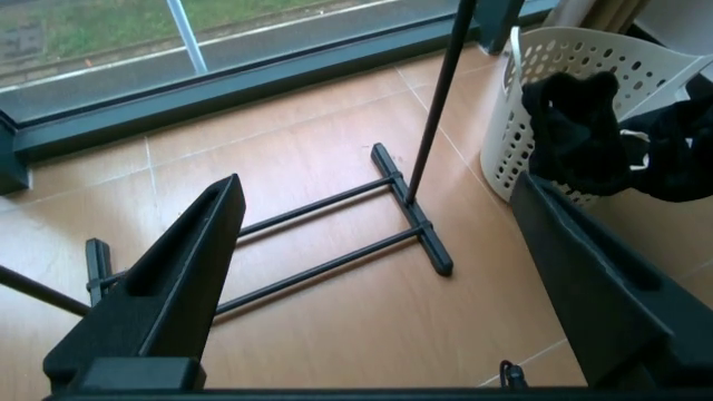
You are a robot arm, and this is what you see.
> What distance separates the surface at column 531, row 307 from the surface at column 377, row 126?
Best guess: 632 millimeters.
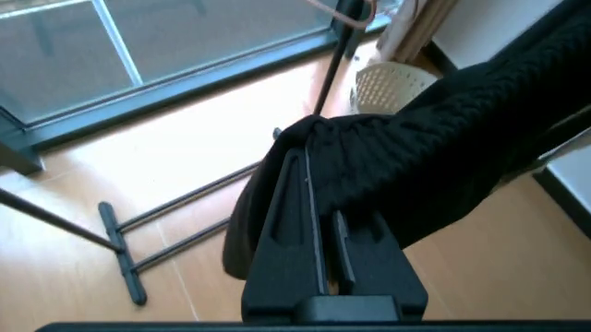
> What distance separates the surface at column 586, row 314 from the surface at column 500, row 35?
Best guess: 1244 millimeters.
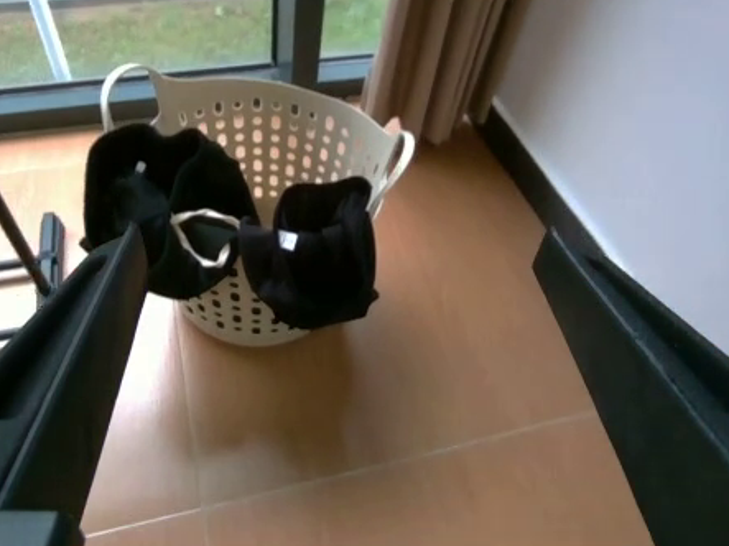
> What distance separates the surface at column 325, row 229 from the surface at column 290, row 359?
Best guess: 322 millimeters.
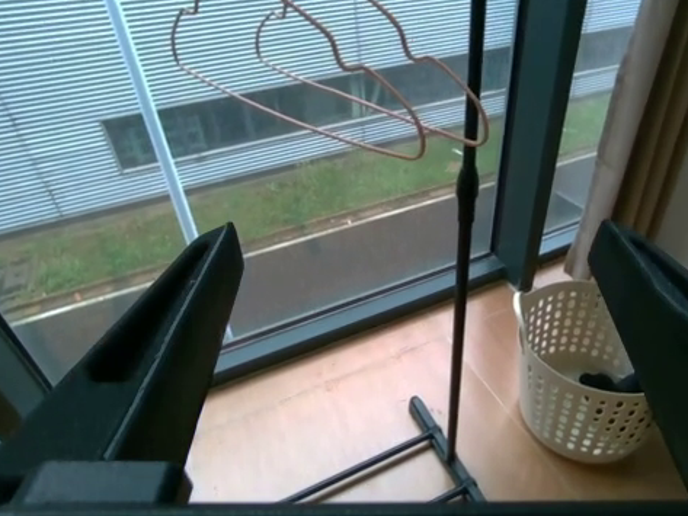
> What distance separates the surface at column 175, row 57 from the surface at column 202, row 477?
Best guess: 1003 millimeters.
